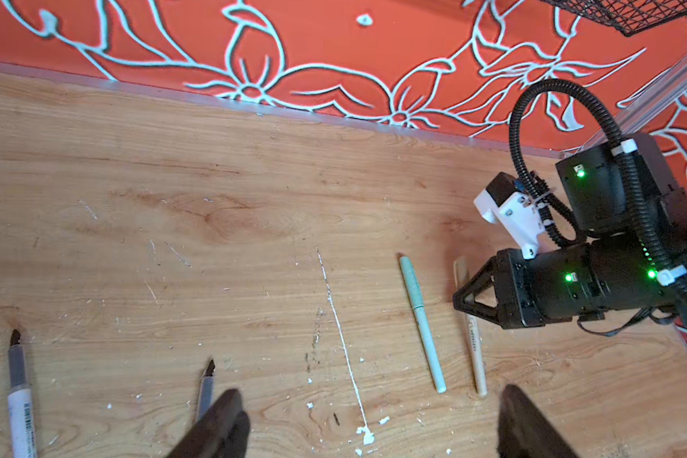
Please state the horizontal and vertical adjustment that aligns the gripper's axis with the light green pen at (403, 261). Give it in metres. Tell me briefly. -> Move 0.048 m to the right and 0.172 m down.
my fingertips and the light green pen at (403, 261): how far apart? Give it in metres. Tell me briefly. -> approx 0.345 m
